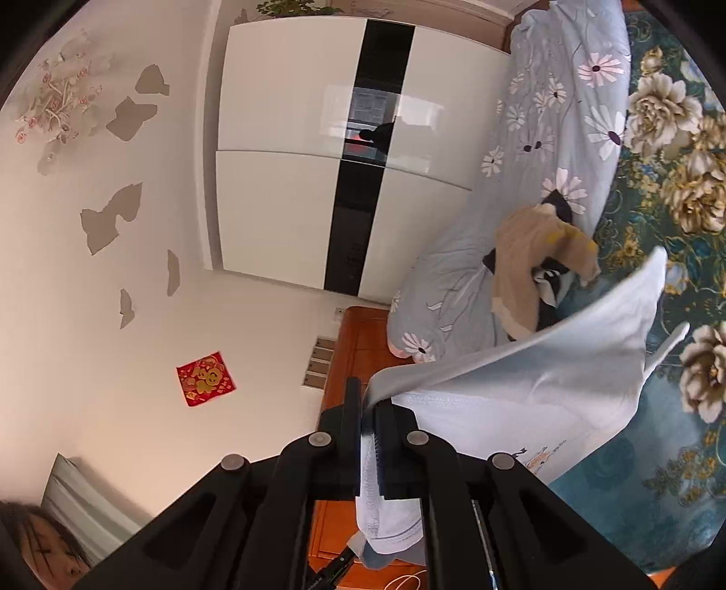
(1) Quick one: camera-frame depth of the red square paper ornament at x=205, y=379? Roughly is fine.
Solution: 1.4 metres.
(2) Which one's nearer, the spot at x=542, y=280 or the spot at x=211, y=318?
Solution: The spot at x=542, y=280.
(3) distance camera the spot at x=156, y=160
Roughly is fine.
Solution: 1.1 metres.
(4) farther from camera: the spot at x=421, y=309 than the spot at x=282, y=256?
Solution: No.
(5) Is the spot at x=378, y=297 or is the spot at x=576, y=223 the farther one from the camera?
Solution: The spot at x=378, y=297.
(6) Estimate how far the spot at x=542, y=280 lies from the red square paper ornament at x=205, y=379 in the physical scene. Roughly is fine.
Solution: 1.6 metres.
